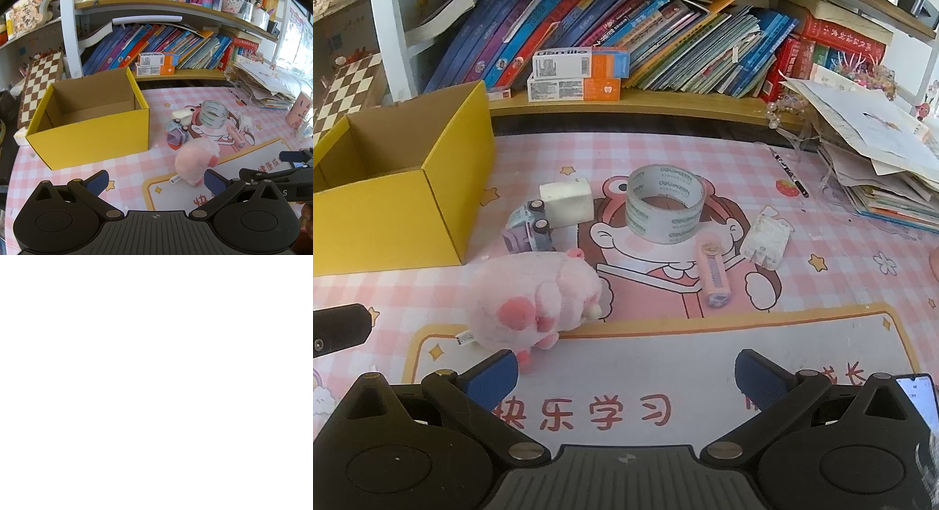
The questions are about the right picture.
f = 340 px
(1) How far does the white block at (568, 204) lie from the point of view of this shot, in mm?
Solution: About 334 mm.
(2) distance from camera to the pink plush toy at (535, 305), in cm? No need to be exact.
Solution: About 21 cm.
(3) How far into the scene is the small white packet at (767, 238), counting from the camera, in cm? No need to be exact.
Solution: About 32 cm.
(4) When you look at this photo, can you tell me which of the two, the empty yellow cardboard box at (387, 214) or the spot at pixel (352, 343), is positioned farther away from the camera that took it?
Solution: The empty yellow cardboard box at (387, 214).
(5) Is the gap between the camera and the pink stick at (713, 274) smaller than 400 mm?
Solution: Yes.
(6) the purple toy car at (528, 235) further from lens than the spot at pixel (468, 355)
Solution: Yes.
